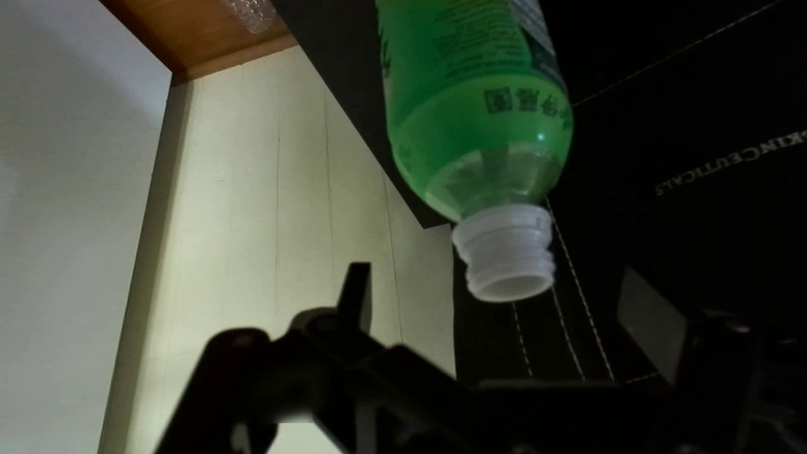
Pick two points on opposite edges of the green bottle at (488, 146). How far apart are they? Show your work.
Actual size ≈ 5.9 cm
Opposite edges: (393, 155), (571, 139)
Size in the image = sqrt((571 - 393)^2 + (155 - 139)^2) = 179 px
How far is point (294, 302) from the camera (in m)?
0.59
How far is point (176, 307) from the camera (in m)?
0.64
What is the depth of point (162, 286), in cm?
66.0
